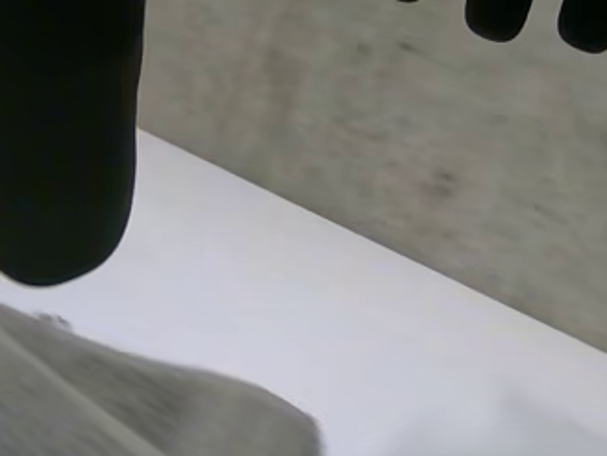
**i need the depth for the point at [367, 206]
I need it in cm. Roughly is fine.**
~65 centimeters

**camera to the point at [217, 134] distance pls
I need it in cm. Roughly is fine.**
~71 centimeters

**Tell me the distance from the viewpoint to the point at [559, 267]. I need it in cm. Roughly is fine.**
~57 centimeters

**I'd like the distance from the camera to the point at [250, 215]. I need it in cm. Roughly is fine.**
~58 centimeters

**The point at [430, 443] closer than 53 centimeters to the lens? (yes/no)**
Yes

**Is the point at [582, 392] more remote from the camera than the point at [456, 141]? (yes/no)**
No

**How far apart, point to point, are the point at [217, 134] and the point at [456, 141]? I need it in cm. Roughly is fine.**
~24 centimeters

**What's the straight distance from the point at [582, 392] over to the point at [367, 206]? I need it in cm. Roughly is fine.**
~26 centimeters

